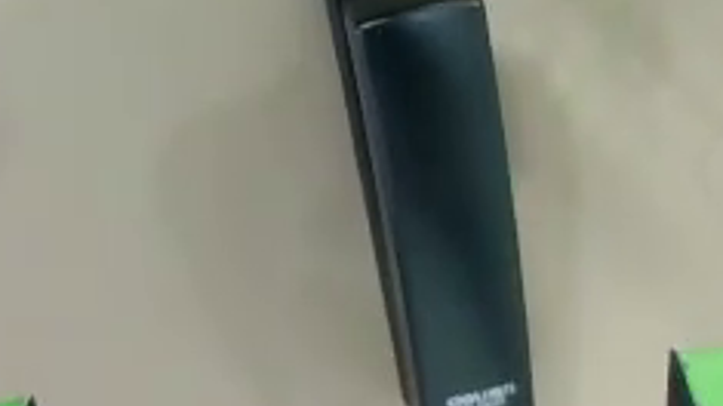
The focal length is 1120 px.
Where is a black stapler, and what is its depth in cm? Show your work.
Location: (432, 198)
Edge pixels: (366, 203), (508, 175)
Size in pixels = √((508 - 366)² + (203 - 175)²) = 145 px
True size ≈ 3.1 cm
Depth = focal length × true size / size in pixels = 1120 × 3.1 / 145 = 23.9 cm
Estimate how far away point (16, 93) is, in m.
0.278
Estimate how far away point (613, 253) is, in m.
0.285
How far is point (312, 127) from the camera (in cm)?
27.9
